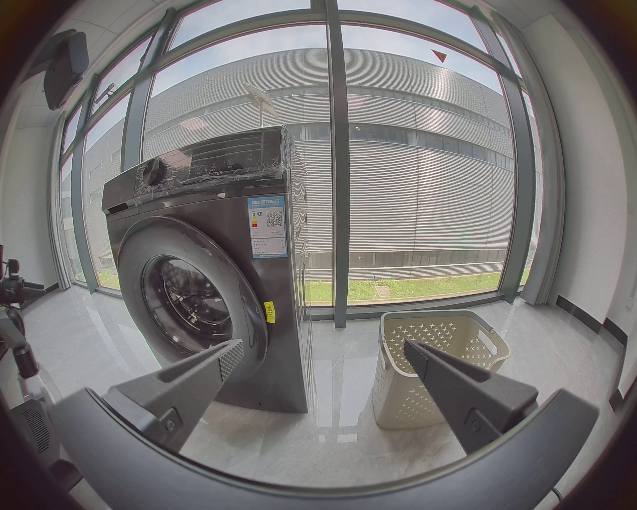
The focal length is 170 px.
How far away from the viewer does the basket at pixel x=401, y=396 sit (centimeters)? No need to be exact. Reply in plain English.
That's 34 centimetres.
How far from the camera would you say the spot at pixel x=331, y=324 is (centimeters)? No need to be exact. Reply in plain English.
It's 100 centimetres away.
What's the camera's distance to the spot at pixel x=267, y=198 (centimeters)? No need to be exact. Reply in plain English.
28 centimetres from the camera.
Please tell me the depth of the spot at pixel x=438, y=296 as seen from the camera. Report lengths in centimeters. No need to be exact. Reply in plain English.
Maybe 106 centimetres.
